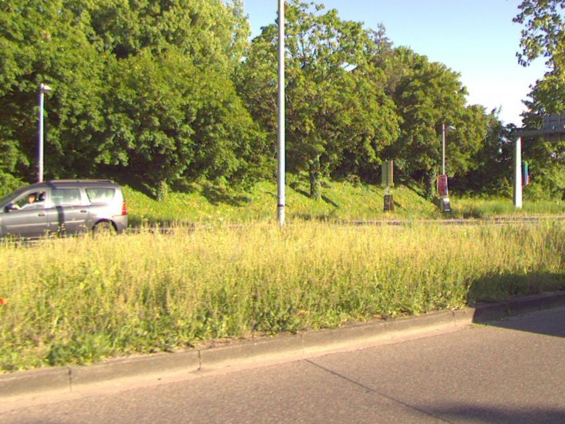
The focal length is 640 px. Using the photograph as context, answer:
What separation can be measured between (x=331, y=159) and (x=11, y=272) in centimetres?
4106

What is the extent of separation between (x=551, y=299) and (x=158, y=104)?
25912 millimetres

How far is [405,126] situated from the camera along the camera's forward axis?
44997 millimetres

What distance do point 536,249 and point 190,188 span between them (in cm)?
3023

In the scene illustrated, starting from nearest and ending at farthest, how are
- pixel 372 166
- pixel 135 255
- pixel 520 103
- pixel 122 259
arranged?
pixel 122 259 → pixel 135 255 → pixel 372 166 → pixel 520 103

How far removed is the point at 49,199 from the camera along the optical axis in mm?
15756

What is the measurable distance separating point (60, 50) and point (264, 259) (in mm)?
25661

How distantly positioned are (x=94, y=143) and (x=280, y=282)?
2775 cm

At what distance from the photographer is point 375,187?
46.5 m

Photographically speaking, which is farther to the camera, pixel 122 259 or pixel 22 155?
pixel 22 155

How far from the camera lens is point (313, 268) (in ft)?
22.1

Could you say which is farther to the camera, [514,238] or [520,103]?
[520,103]

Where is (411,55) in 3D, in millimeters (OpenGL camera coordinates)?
(11960, 13880, -57705)

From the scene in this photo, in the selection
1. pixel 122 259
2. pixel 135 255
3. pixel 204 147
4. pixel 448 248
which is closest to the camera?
pixel 122 259

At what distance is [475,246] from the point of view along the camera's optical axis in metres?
8.46

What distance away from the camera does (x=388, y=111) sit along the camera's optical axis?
41.4 meters

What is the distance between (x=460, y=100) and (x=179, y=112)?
24826mm

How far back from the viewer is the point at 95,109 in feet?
103

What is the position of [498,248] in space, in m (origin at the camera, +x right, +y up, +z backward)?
(2.97, -0.48, -8.67)

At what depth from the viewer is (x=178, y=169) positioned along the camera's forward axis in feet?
129

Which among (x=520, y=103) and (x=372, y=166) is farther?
(x=520, y=103)

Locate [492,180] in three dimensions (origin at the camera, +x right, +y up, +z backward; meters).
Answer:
(20.67, 3.01, -61.91)

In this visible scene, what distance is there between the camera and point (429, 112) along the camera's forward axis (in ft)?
147
